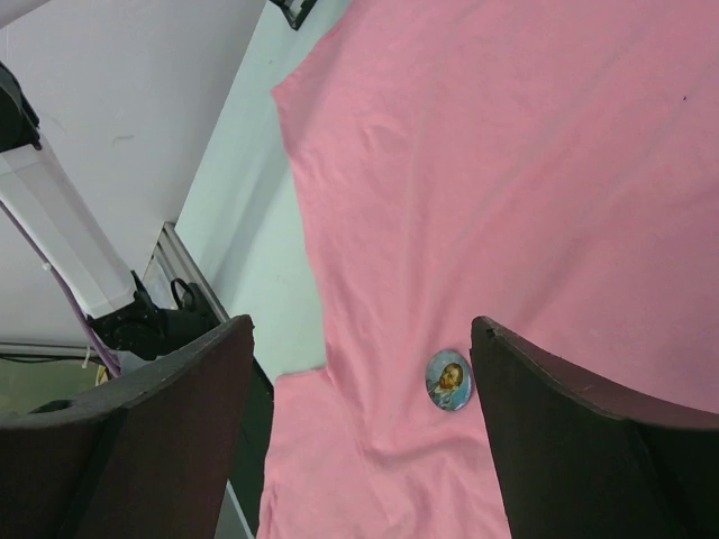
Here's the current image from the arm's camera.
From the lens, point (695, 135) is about 238 millimetres away.
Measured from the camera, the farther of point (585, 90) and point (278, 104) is point (278, 104).
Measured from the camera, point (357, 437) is 372 millimetres away.
